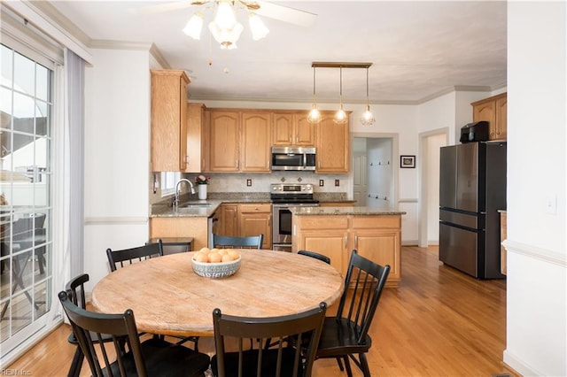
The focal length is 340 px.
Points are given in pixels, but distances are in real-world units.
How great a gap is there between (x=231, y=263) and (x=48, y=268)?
6.64 ft

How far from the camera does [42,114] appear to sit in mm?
2730

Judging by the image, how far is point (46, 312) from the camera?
9.15 ft

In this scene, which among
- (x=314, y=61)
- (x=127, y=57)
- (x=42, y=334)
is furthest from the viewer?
(x=314, y=61)

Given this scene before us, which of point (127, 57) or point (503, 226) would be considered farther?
point (503, 226)

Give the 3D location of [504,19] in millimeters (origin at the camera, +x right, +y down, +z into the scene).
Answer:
(1852, -1414, 2854)

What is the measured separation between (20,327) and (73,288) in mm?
1321

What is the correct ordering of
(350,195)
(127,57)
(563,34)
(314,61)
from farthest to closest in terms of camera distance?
1. (350,195)
2. (314,61)
3. (127,57)
4. (563,34)

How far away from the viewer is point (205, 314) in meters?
1.33

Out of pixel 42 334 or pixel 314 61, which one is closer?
pixel 42 334

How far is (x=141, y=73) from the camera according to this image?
334cm

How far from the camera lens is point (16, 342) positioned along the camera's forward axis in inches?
93.7

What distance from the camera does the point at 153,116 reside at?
11.5 ft

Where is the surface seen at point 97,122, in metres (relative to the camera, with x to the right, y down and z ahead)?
(-1.80, -0.64, 3.29)

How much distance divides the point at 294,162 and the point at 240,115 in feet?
3.89

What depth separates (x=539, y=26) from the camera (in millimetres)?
2008

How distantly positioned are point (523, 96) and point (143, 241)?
131 inches

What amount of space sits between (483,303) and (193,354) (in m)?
3.02

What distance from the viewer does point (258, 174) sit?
238 inches

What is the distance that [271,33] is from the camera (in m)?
3.14

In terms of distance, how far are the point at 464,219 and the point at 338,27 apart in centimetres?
291

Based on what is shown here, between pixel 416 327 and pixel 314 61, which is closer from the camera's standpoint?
pixel 416 327

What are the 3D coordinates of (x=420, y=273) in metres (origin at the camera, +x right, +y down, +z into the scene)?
(1.79, 1.11, 4.46)
